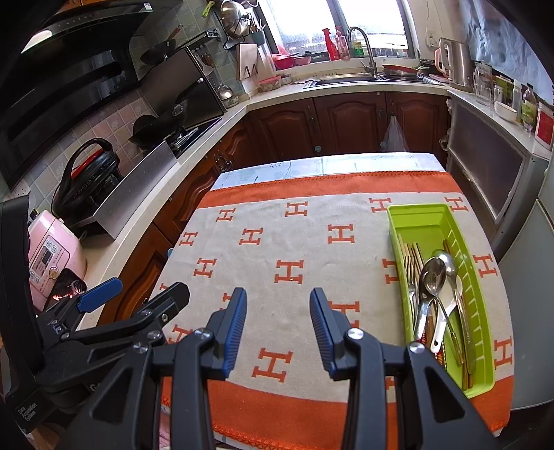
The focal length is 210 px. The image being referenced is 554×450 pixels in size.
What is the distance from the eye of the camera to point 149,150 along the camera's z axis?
803 millimetres

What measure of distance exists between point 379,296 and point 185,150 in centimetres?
76.2

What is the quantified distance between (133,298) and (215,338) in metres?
0.513

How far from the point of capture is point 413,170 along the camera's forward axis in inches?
16.66

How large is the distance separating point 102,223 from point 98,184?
0.197 meters

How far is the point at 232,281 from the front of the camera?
1.194ft

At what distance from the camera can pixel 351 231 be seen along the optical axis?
14.18 inches

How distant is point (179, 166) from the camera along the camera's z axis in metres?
0.587

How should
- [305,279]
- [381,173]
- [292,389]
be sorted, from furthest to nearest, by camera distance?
[381,173] → [305,279] → [292,389]

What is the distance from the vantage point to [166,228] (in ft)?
1.830

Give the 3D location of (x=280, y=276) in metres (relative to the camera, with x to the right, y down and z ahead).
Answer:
(0.004, 0.061, 0.343)

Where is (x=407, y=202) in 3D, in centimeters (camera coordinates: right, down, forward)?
(25.7, -7.2, 36.1)

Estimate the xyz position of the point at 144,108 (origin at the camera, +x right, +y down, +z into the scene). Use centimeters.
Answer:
(-78.5, -76.5, 88.5)

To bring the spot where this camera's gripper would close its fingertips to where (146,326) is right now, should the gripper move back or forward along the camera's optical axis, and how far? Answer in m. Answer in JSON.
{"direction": "back", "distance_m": 0.036}

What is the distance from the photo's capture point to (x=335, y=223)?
38.3 centimetres

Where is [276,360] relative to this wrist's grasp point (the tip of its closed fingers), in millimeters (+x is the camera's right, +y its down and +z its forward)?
(-3, 127, 124)

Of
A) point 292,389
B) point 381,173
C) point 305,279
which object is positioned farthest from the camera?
point 381,173

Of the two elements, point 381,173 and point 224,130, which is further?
point 224,130

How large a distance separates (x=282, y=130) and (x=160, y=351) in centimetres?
115.7

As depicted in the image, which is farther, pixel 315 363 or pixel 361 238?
pixel 361 238

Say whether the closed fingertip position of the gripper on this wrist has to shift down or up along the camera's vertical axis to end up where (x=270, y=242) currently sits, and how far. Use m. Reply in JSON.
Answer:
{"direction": "up", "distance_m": 0.029}

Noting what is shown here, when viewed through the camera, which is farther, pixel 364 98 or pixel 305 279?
pixel 364 98

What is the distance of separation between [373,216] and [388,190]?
8.8 cm

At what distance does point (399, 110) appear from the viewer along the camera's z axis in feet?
2.570

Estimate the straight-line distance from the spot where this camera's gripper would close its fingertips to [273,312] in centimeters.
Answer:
19.0

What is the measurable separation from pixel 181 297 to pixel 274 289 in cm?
20.4

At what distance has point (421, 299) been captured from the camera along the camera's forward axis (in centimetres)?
22.4
